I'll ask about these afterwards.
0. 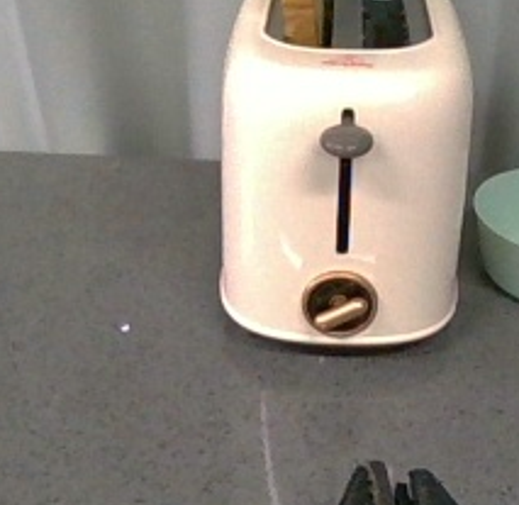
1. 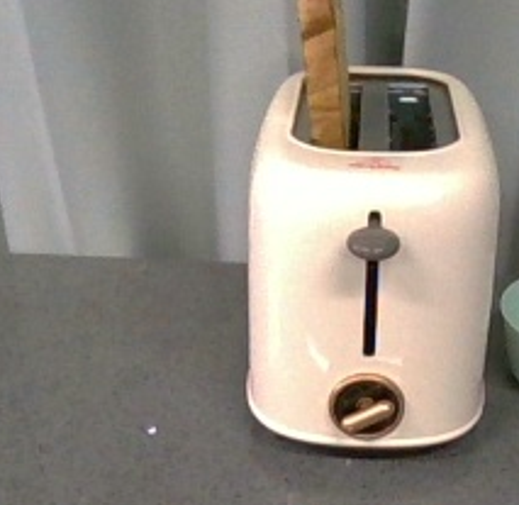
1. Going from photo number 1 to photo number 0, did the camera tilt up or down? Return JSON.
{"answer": "down"}
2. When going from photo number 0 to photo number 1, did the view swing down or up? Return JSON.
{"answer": "up"}
